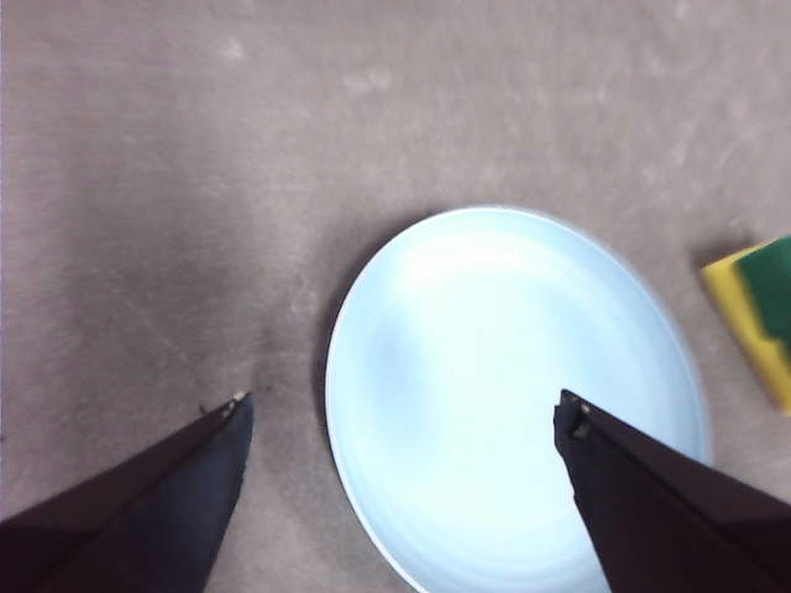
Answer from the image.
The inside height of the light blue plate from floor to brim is 0.016 meters.
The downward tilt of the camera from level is 62°.
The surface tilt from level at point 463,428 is 1°.
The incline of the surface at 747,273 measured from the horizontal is 63°.
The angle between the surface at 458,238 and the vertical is 53°.
